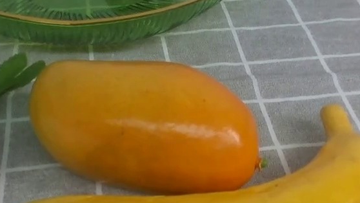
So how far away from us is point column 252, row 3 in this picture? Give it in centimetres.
43.3 centimetres
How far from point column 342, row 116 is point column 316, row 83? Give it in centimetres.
4.9 centimetres
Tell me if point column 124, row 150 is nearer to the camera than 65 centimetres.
Yep
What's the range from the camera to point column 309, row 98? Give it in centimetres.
34.9 centimetres
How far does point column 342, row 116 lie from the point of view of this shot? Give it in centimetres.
31.5 centimetres
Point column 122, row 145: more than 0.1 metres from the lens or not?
Yep
